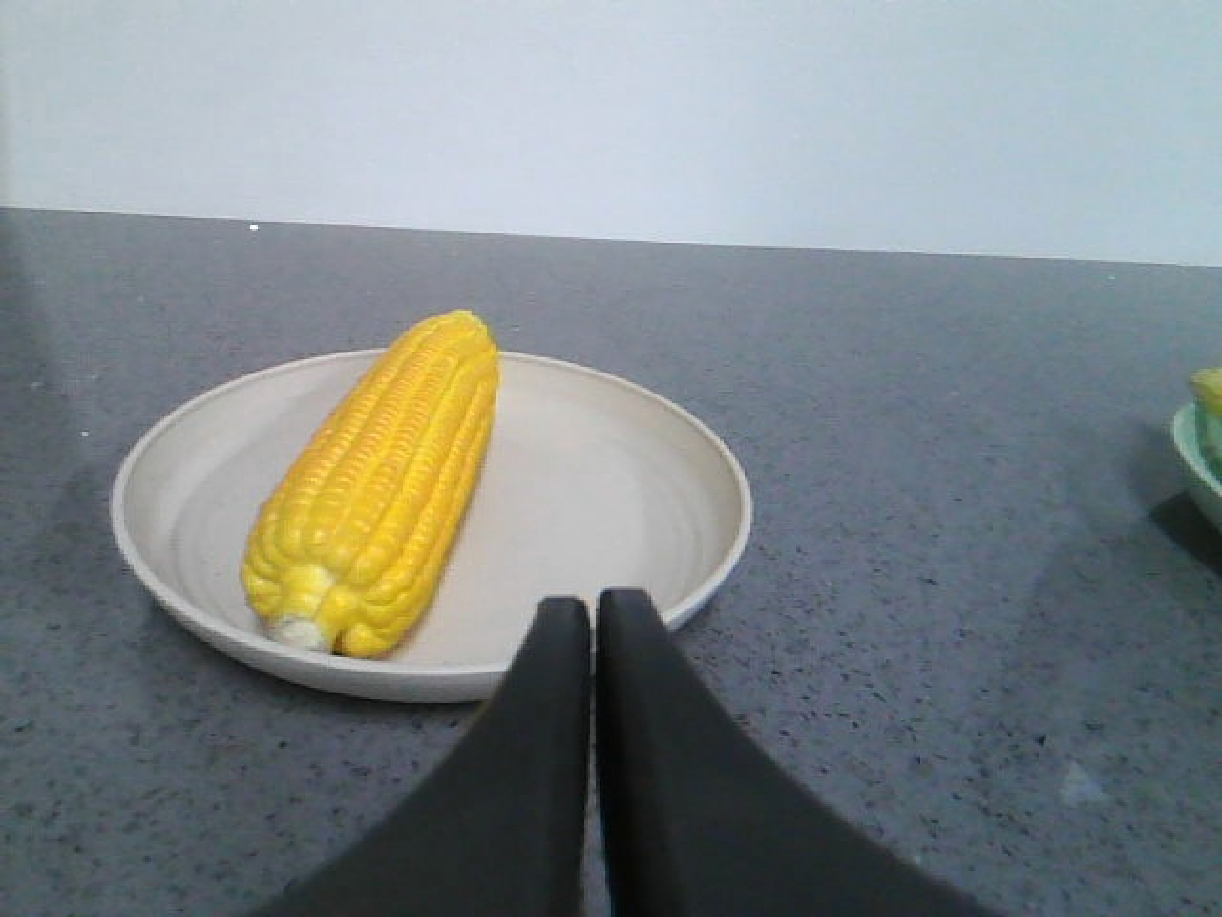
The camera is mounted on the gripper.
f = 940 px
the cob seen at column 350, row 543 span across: 4.7 centimeters
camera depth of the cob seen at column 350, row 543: 23.1 centimeters
